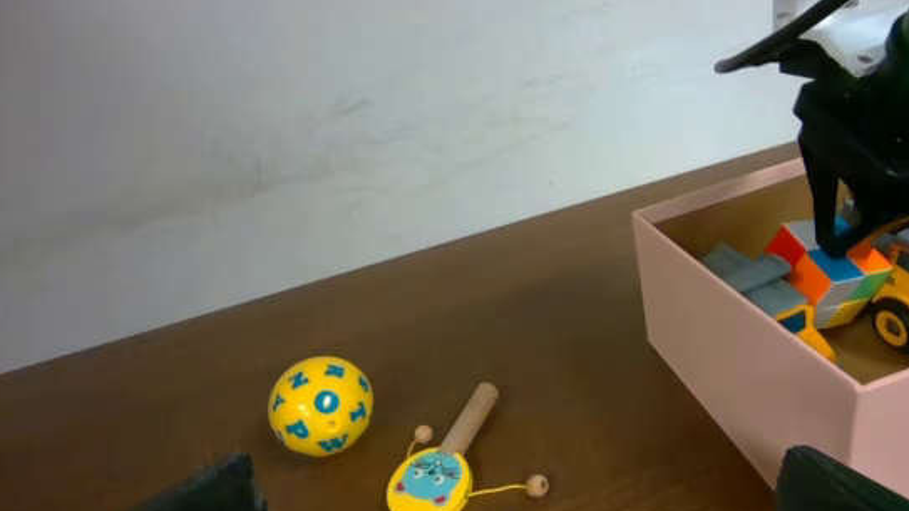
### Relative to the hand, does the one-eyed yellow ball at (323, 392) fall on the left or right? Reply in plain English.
For alignment with the one-eyed yellow ball at (323, 392), the direction of travel is left.

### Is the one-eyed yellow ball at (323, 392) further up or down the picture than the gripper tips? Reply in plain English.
The one-eyed yellow ball at (323, 392) is further up in the picture.

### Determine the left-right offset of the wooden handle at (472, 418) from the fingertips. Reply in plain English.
Measured left/right from the fingertips, the wooden handle at (472, 418) sits 3 cm to the left.

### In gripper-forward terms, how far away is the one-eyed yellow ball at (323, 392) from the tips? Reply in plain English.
The approach depth from the fingertips to the one-eyed yellow ball at (323, 392) is about 20 cm.

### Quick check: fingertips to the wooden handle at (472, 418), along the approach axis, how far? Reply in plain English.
Looking down the gripper's axis, the fingertips are behind the wooden handle at (472, 418) by 20 cm.

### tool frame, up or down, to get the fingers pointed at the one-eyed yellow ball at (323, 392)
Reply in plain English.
For pointing at the one-eyed yellow ball at (323, 392), the required vertical shift in the gripper frame is down.

